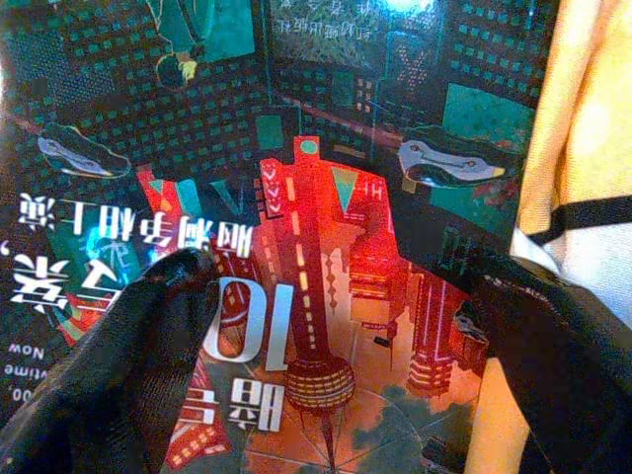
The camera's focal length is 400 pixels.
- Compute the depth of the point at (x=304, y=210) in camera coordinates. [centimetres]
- The camera is separated from the point at (x=304, y=210) by 10.4 cm.
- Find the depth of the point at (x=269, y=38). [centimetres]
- The estimated depth of the point at (x=269, y=38) from the camera is 9.4 cm.
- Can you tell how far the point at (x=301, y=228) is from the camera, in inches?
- From the lens, the point at (x=301, y=228) is about 4.2 in away.
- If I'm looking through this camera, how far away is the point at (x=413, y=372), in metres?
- The depth of the point at (x=413, y=372) is 0.112 m.
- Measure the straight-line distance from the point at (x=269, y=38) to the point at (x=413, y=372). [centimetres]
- Straight-line distance, the point at (x=269, y=38) to the point at (x=413, y=372): 9.6 cm.
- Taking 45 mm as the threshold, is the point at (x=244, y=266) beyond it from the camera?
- Yep
